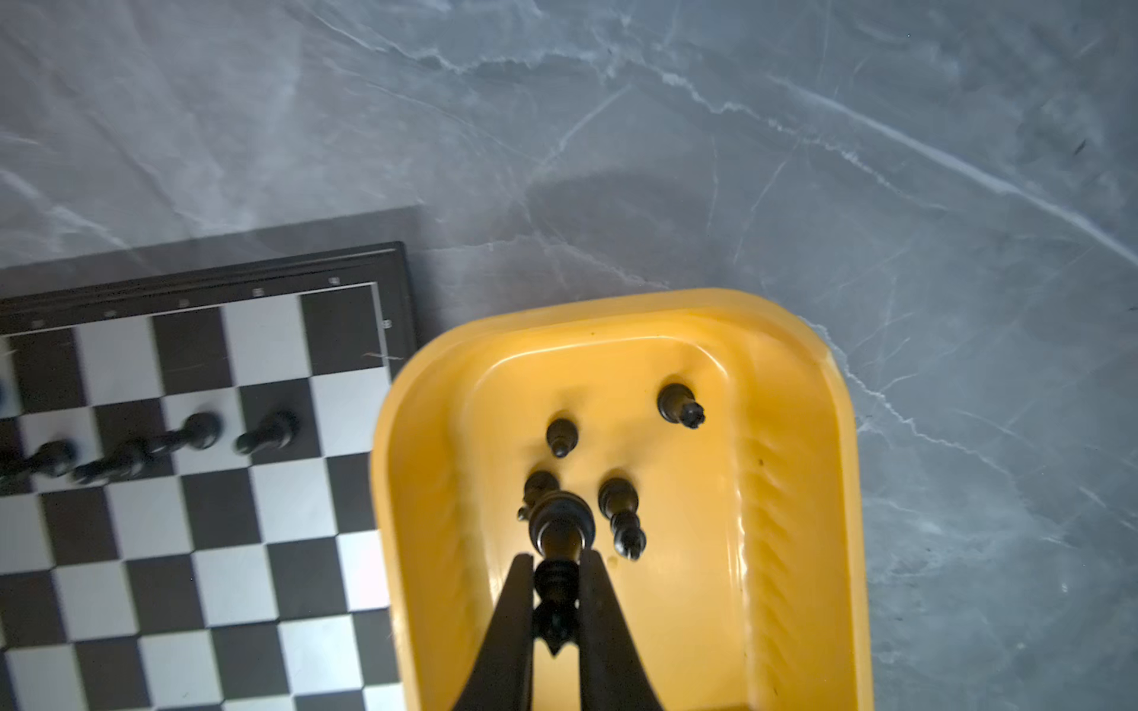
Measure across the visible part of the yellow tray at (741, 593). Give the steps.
Physical span ≈ 16.2 cm
Edges: (380, 527), (859, 495)
Apparent span = √((859 − 380)² + (527 − 495)²) = 480 px
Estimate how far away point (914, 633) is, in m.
0.204
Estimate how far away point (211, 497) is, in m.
0.188
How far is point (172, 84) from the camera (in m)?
0.195
